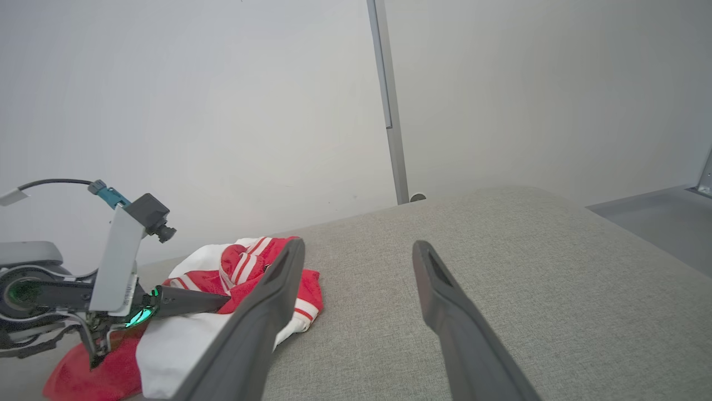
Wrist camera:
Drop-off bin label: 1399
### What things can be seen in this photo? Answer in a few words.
Robot arm, red and white cloth, gripper fingers, table, pale wall panels

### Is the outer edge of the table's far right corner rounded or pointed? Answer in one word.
Rounded

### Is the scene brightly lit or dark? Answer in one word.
Bright

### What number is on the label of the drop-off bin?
The drop-off bin is labelled 1399.

### How far is the metal post @ <389, 111> from where the picture was taken? [cm] A rough figure will do. Spell it out.
sixty-one centimetres

### Is the spot at pixel <192, 91> in excess of 30 centimetres from the lens? (Y/N)
Y

